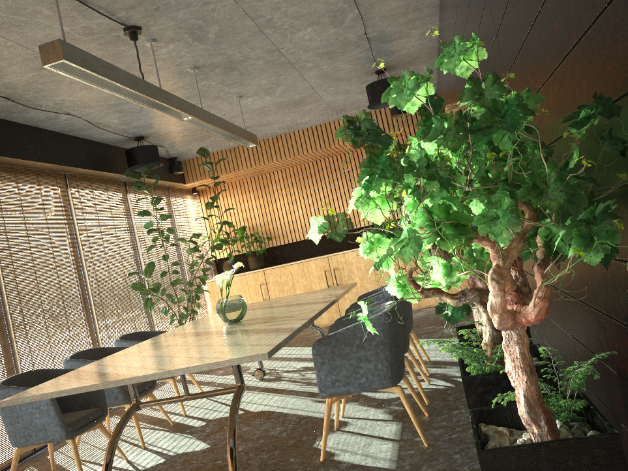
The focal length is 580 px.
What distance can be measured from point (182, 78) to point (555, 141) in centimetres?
465

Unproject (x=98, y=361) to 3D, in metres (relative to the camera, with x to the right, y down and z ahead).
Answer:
(-1.74, 1.01, 4.65)

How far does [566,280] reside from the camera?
2.62 metres

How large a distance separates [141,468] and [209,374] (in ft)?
11.8

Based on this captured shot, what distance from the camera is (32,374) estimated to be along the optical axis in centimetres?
500

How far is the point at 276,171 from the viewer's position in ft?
37.0

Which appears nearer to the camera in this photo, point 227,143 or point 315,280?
point 227,143

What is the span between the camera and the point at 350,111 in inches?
370

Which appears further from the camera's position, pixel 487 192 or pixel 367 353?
pixel 367 353

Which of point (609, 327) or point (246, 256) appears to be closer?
point (609, 327)

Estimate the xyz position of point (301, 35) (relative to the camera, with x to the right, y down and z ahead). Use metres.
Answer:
(-0.12, -1.95, 5.61)

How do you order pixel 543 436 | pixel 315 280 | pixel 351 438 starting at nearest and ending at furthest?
pixel 543 436 < pixel 351 438 < pixel 315 280

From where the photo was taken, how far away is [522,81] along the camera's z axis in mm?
2604

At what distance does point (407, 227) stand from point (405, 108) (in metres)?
0.34

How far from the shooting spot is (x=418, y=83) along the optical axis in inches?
56.1

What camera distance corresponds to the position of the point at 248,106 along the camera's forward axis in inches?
304

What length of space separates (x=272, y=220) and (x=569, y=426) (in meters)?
9.84

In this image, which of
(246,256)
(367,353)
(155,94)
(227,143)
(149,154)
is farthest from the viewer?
(246,256)

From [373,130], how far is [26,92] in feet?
16.5

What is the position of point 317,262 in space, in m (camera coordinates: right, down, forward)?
(0.07, 0.49, 10.52)

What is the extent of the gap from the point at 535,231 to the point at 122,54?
180 inches

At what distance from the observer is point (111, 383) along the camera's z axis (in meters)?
3.49

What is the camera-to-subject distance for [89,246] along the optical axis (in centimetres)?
757
